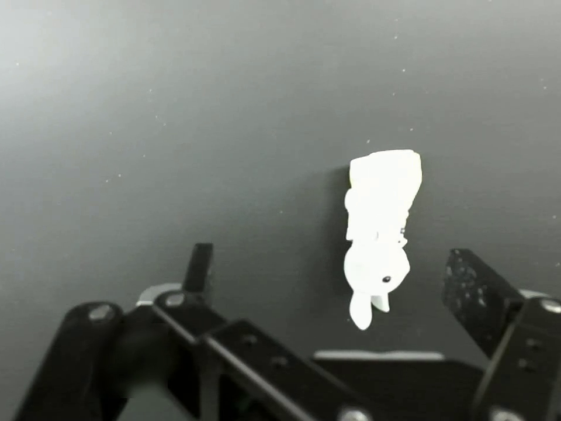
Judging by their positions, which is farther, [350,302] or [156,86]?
[350,302]

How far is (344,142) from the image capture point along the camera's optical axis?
0.808ft

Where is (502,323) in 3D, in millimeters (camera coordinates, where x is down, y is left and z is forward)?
(33, -65, 130)

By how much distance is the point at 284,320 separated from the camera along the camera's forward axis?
268 millimetres

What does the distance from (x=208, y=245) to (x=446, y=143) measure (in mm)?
162

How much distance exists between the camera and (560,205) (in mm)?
259

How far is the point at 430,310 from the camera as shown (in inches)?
10.63

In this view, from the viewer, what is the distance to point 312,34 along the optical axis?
0.765 feet

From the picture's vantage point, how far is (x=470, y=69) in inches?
9.46

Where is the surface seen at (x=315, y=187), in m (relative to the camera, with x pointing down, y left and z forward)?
(-0.013, -0.020, 0.251)

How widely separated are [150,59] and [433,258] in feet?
0.656

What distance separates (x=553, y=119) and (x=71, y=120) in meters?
0.270

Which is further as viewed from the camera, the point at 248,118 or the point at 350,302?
the point at 350,302

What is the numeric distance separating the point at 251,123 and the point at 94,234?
116 mm

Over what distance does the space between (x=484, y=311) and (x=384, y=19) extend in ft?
0.537

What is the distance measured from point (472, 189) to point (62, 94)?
0.240 m

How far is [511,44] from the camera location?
0.782ft

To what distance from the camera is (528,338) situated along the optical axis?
0.099 m

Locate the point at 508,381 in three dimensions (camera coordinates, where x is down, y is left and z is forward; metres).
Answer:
(0.032, -0.042, 0.082)

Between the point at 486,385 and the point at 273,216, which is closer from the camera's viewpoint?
the point at 486,385

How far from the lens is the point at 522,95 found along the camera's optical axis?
9.62 inches
